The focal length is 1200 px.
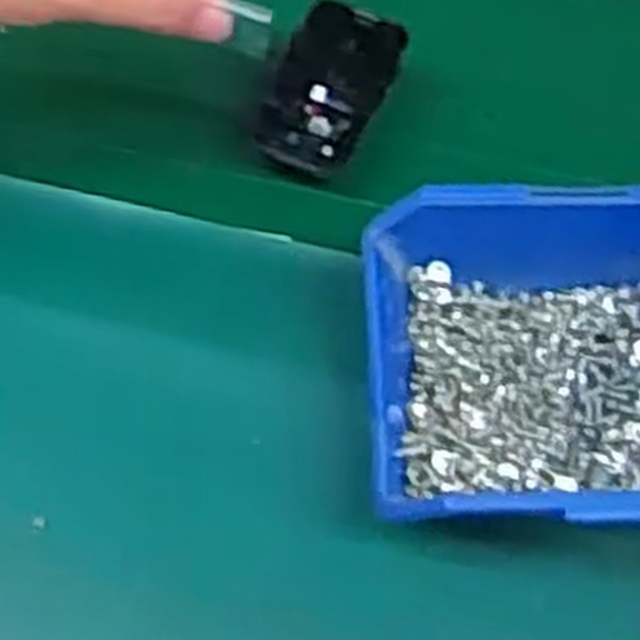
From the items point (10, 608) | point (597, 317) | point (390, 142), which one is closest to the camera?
point (10, 608)

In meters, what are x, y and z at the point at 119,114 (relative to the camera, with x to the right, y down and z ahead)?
(-0.084, -0.086, 0.505)

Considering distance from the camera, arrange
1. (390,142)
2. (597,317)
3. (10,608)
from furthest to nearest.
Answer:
(390,142) → (597,317) → (10,608)

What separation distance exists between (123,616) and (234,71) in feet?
0.773

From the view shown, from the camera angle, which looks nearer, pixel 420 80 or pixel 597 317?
pixel 597 317

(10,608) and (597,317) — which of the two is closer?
(10,608)

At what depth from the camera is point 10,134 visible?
1.630 ft

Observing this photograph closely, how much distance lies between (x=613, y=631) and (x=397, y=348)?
4.67 inches

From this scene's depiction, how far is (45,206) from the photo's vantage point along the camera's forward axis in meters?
0.463

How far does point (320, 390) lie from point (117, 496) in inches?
3.17

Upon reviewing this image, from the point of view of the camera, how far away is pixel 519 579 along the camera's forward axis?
40.5 cm

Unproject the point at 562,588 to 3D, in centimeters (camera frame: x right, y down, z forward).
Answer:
(8.2, 9.1, 40.4)

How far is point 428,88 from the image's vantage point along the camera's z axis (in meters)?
0.520

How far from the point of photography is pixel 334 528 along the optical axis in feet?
1.346

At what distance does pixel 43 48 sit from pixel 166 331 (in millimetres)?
154

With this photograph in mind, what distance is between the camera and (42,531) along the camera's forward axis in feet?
1.332

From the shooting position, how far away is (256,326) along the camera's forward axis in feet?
1.456

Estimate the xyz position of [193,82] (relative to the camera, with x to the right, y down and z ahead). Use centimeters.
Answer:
(-5.4, -10.1, 51.1)

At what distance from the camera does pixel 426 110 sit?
515 millimetres

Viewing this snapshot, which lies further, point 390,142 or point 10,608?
point 390,142

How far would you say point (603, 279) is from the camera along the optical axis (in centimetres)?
43.9

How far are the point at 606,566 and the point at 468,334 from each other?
0.093 m

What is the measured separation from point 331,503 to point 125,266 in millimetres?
120
